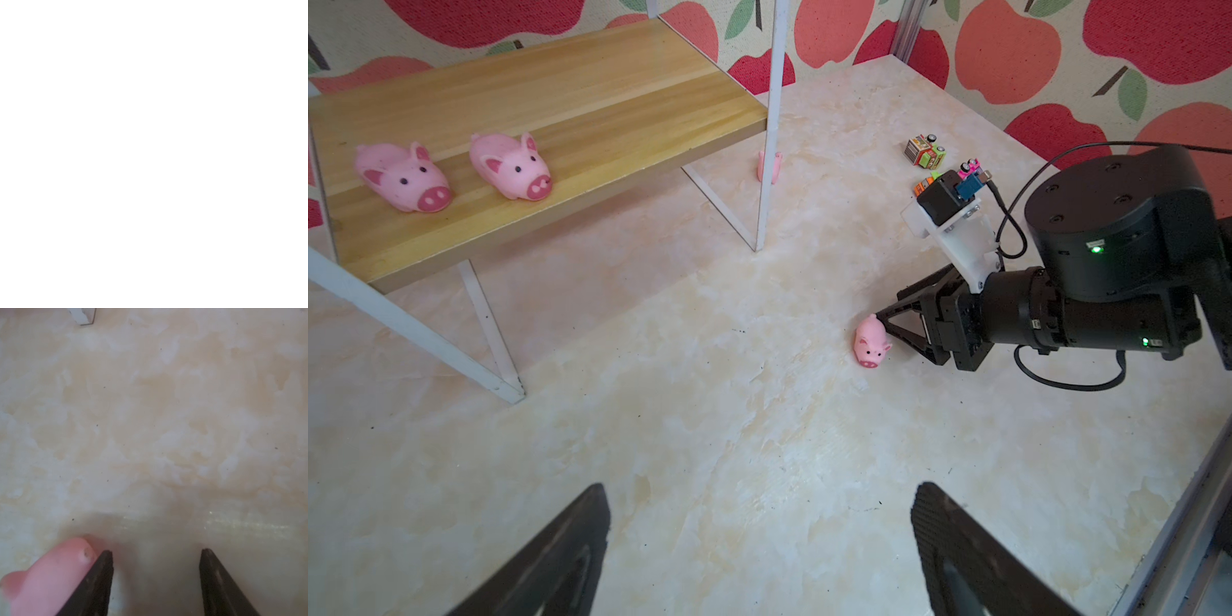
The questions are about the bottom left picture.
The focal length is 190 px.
(1) left or right for the loose pig near (51, 578)
Options: right | left
Solution: left
